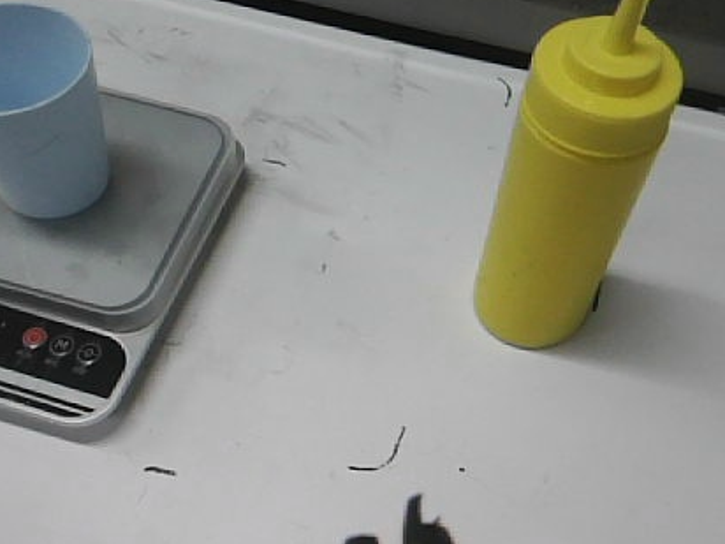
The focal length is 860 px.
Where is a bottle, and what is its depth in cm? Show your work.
Position in the image: (572, 182)
Edge pixels: (513, 132), (650, 170)
Span in the image = √((650 - 513)² + (170 - 132)²) = 142 px
Real span ≈ 5.9 cm
Distance from the camera = focal length × real span / span in the image = 860 × 5.9 / 142 = 35.7 cm
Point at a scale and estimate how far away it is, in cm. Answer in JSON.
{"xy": [44, 279], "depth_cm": 43.2}
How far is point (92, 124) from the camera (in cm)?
41.6
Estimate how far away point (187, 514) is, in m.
0.410
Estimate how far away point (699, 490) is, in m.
0.434
